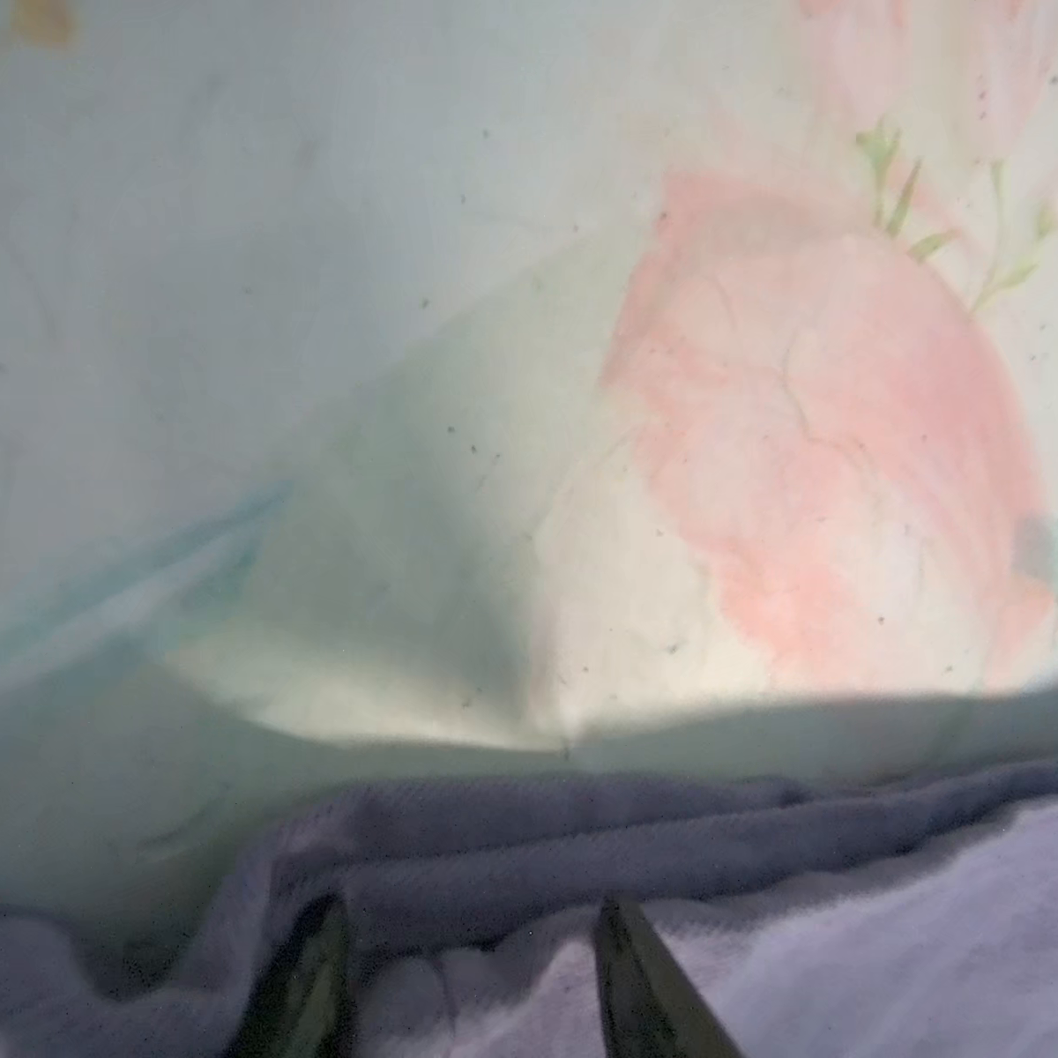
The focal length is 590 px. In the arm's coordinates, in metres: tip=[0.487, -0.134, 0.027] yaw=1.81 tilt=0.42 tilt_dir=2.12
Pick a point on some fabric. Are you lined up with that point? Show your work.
Fabric: pixel (944, 916)
Where the gripper would land: (453, 876)
Offset right in the image ≈ 0.135 m
Offset up in the image ≈ -0.055 m
Image right, in the arm's axes = (cos(yaw), sin(yaw)) = (cos(1.81), sin(1.81)) = (-0.237, 0.972)
Image up, in the arm's axes = (-sin(yaw), cos(yaw)) = (-0.972, -0.237)
Move = offset right × image right + offset up × image up = 0.135 × (-0.237, 0.972) + (-0.055) × (-0.972, -0.237) = (0.021, 0.144) m
Goal = tip + move = (0.487, -0.134) + (0.021, 0.144) = (0.508, 0.010) m
Distance to move = √(0.021² + 0.144²) = 0.146 m
Lined up (within 0.02 m)? 0.146 ≥ 0.02, so no
